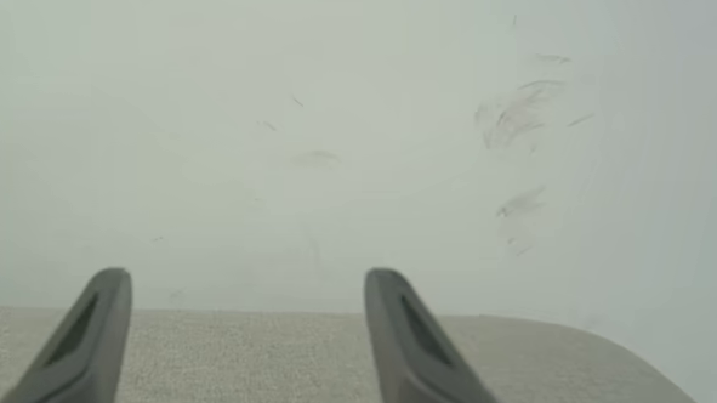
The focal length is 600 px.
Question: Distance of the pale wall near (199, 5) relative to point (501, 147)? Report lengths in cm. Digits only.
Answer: 31.7

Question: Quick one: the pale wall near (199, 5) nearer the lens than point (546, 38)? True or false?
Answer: true

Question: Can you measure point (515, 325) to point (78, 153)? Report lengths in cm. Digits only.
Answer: 40.9

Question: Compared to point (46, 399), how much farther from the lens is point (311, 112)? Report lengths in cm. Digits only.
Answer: 49.5

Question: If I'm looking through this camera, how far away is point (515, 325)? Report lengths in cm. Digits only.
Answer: 46.7

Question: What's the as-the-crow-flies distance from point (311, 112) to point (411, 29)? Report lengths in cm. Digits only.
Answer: 11.4

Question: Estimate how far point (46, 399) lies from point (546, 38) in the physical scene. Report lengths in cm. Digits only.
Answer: 58.8

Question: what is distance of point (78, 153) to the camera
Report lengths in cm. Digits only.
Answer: 52.9

